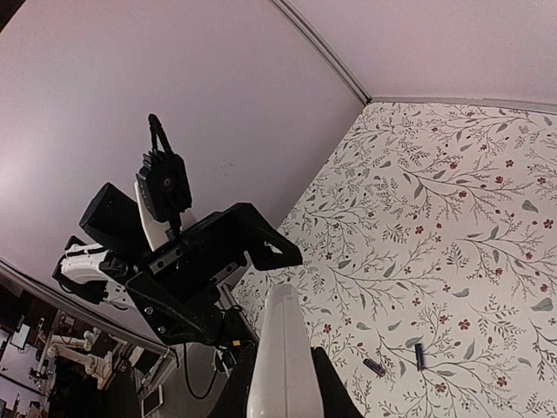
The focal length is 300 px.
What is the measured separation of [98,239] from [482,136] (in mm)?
656

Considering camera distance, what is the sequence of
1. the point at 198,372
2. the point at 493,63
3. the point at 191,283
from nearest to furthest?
the point at 191,283 → the point at 493,63 → the point at 198,372

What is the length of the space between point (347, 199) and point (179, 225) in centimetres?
50.3

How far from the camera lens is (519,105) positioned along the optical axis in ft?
1.451

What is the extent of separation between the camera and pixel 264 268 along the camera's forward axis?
0.274 metres

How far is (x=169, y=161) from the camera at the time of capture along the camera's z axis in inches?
8.29

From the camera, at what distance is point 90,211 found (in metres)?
0.265

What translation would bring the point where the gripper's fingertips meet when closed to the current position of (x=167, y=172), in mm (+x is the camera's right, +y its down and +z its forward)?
(-86, -79, 120)

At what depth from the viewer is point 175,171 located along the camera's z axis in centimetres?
21.8

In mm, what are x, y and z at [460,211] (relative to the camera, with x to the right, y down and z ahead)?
(314, 6, 452)

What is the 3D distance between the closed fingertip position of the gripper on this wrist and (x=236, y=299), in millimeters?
723

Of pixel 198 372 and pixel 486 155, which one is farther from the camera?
pixel 198 372

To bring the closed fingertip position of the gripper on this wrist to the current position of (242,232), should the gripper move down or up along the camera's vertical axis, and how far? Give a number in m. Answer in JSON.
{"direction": "up", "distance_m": 0.029}

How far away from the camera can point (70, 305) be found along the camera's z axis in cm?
65.3

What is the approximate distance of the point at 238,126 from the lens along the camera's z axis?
760mm

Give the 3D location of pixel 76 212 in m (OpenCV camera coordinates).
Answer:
(-0.507, 0.014, 0.621)

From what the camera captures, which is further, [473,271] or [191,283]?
[473,271]

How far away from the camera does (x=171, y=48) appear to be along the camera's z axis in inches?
24.67

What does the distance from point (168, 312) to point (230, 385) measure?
138 mm

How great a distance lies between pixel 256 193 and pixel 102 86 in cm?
50.2

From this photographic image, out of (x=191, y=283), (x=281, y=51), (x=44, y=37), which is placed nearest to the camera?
(x=191, y=283)

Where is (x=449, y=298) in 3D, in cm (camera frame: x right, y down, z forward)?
(25.9, 13.9, 39.0)

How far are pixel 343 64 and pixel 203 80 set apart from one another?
420mm

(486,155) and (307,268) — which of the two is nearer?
(486,155)

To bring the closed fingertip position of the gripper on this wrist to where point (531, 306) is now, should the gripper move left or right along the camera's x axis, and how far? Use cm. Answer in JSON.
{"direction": "right", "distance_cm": 33.8}

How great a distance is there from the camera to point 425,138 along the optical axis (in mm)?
604

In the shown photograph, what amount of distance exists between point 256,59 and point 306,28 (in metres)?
0.181
